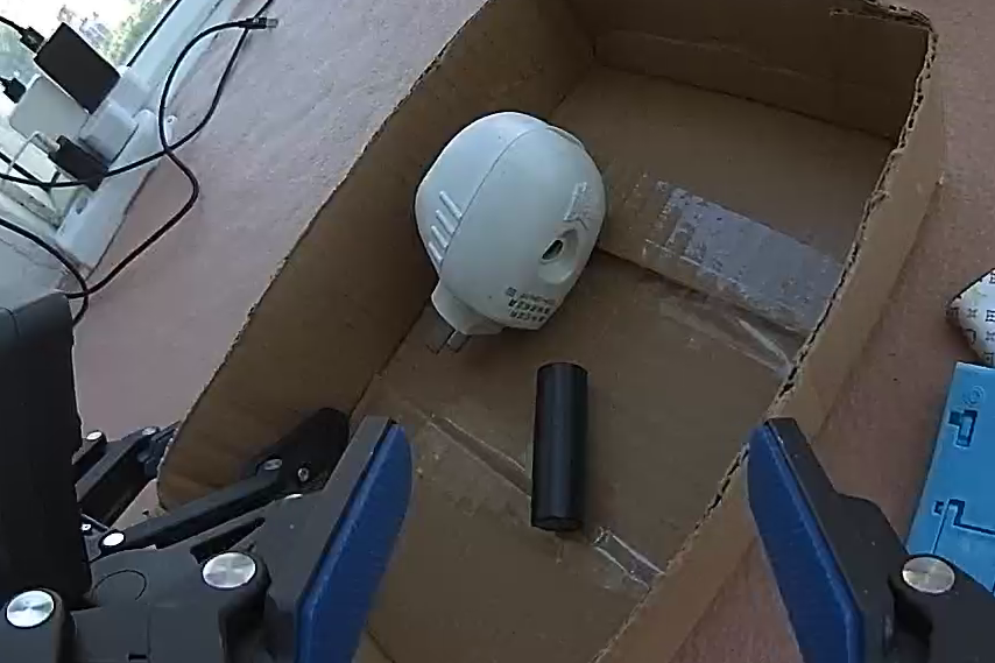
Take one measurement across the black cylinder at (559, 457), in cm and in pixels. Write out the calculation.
Actual span ≈ 5.5 cm
Endpoints: (557, 534), (562, 360)
Span in the image = √((562 - 557)² + (534 - 360)²) = 174 px
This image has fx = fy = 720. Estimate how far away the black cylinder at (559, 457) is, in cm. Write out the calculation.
Distance = focal length × actual span / span in the image = 720 × 5.5 / 174 = 22.8 cm
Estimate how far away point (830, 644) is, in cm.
7.0
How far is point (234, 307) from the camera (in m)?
0.34
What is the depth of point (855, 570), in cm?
7.6
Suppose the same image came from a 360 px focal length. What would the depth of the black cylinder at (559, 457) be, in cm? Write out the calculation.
Distance = focal length × actual span / span in the image = 360 × 5.5 / 174 = 11.4 cm
